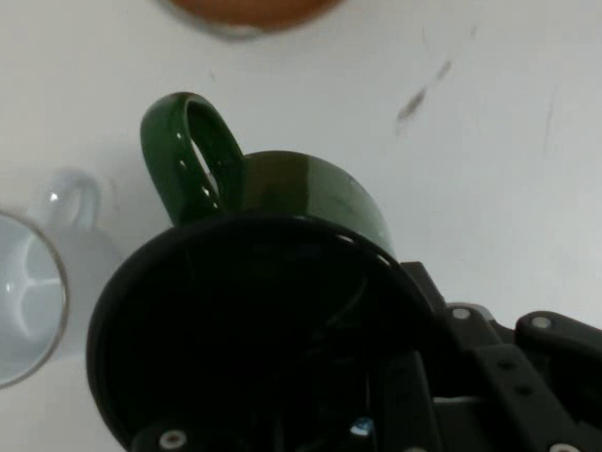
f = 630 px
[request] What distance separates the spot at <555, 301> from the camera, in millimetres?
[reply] around 333 millimetres
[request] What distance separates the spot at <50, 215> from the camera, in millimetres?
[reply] around 364 millimetres
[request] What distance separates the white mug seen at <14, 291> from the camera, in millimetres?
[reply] around 364 millimetres
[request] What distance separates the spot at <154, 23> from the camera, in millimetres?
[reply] around 366 millimetres
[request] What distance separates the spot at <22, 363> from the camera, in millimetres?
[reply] around 307 millimetres
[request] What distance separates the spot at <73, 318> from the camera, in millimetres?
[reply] around 356 millimetres
